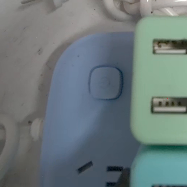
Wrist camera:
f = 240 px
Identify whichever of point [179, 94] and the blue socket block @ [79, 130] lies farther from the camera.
blue socket block @ [79, 130]
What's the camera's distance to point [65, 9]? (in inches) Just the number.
6.2
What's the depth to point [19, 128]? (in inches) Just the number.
6.4
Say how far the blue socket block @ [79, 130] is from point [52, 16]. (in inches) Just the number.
2.8
